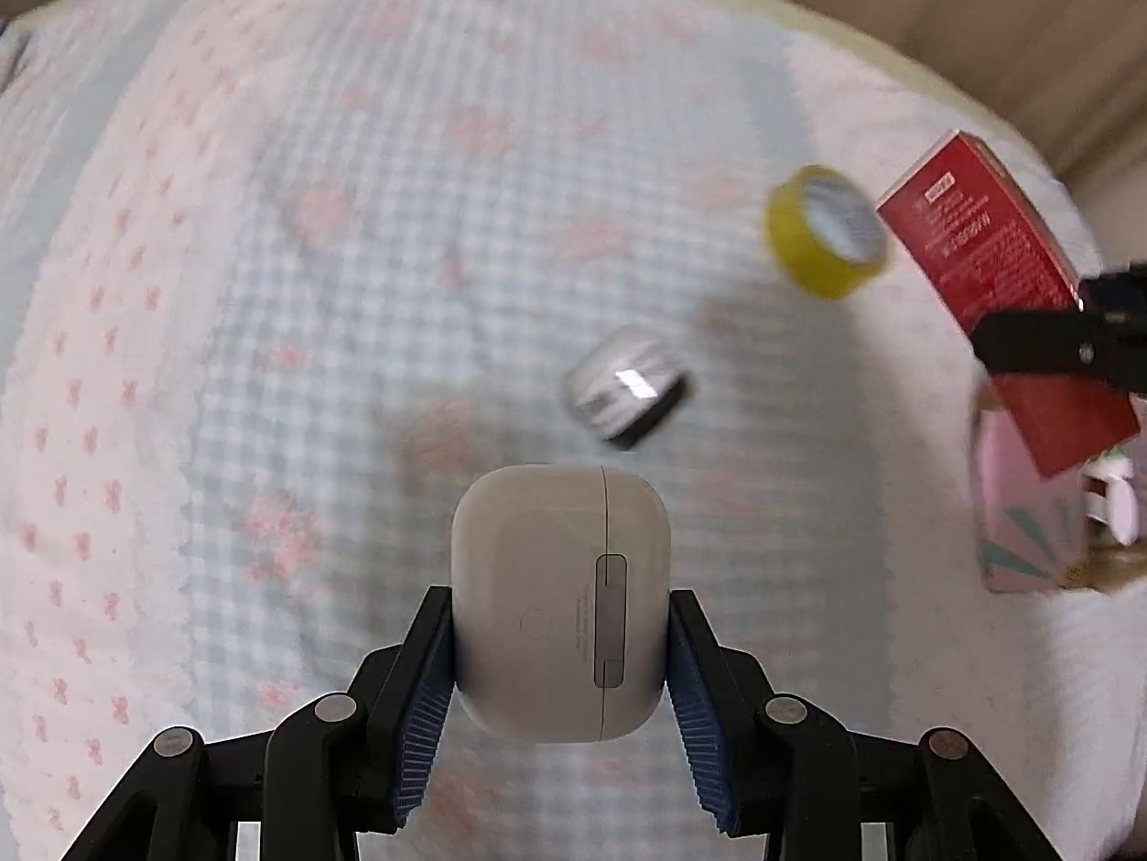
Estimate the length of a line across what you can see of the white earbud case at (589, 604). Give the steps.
True span ~ 4.2 cm
Opposite edges: (452, 604), (668, 604)
Apparent span = 668 - 452 = 216 px
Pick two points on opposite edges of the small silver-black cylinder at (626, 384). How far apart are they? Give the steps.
True span ~ 6.0 cm
Opposite edges: (593, 350), (662, 422)
Apparent span = sqrt((662 - 593)**2 + (422 - 350)**2) = 100 px
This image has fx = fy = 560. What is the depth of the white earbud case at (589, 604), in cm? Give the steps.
Distance = focal length * true span / apparent span = 560 * 4.2 / 216 = 10.9 cm
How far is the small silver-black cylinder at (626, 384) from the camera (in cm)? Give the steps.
Distance = focal length * true span / apparent span = 560 * 6.0 / 100 = 33.6 cm
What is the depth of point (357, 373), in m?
0.307
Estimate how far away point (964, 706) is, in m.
0.349
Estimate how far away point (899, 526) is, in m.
0.371
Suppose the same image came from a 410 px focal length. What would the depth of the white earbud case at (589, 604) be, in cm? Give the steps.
Distance = focal length * true span / apparent span = 410 * 4.2 / 216 = 8.0 cm
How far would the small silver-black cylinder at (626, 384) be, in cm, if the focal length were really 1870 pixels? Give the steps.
Distance = focal length * true span / apparent span = 1870 * 6.0 / 100 = 112.2 cm
